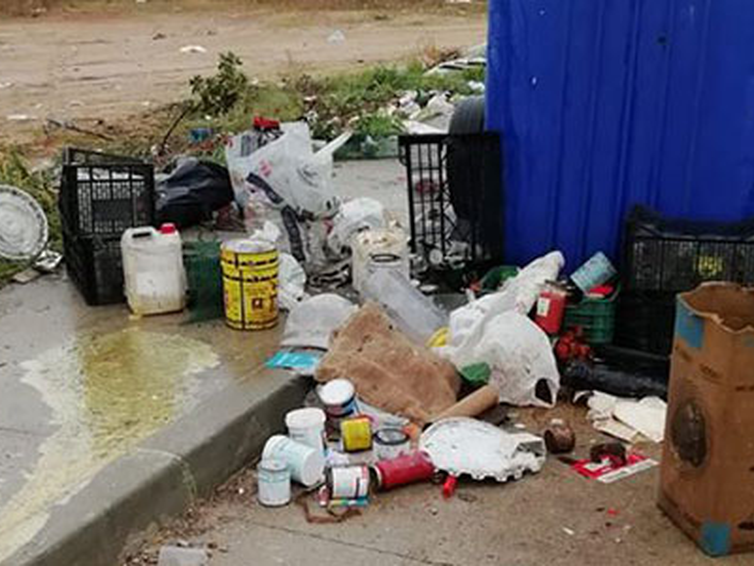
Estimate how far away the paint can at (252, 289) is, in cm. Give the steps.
Endpoints: (249, 237), (249, 329)
True size ~ 37.6 cm
Size in the image = 329 - 237 = 92 px
Focal length ~ 1050 px
Depth = focal length * true size / size in the image = 1050 * 37.6 / 92 = 429.1 cm
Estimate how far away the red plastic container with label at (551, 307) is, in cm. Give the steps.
Endpoints: (557, 286), (547, 334)
True size ~ 19.5 cm
Size in the image = sqrt((557 - 547)**2 + (334 - 286)**2) = 49 px
Depth = focal length * true size / size in the image = 1050 * 19.5 / 49 = 417.9 cm
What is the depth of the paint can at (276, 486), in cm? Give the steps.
Endpoints: (274, 459), (274, 507)
True size ~ 14.5 cm
Size in the image = 507 - 459 = 48 px
Depth = focal length * true size / size in the image = 1050 * 14.5 / 48 = 317.2 cm
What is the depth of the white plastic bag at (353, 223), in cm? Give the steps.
Endpoints: (327, 241), (384, 206)
True size ~ 32.1 cm
Size in the image = sqrt((384 - 327)**2 + (241 - 206)**2) = 67 px
Depth = focal length * true size / size in the image = 1050 * 32.1 / 67 = 503.1 cm
